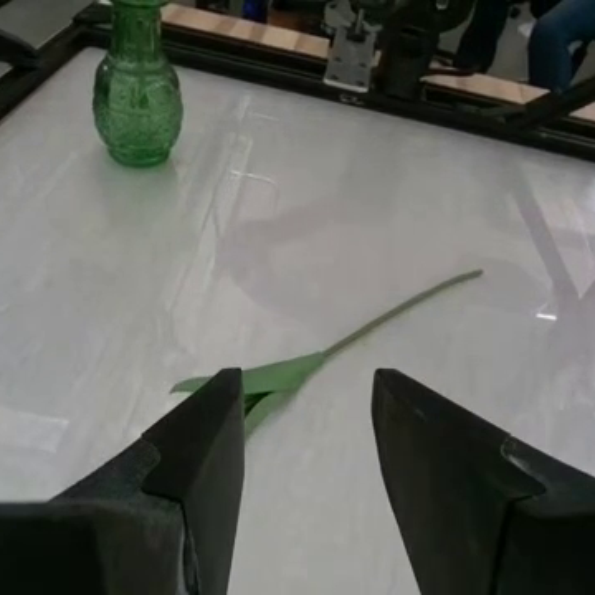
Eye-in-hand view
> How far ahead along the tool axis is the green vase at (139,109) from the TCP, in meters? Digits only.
0.355
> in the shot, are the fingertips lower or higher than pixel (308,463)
higher
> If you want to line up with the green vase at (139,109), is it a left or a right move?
left
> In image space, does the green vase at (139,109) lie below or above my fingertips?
above
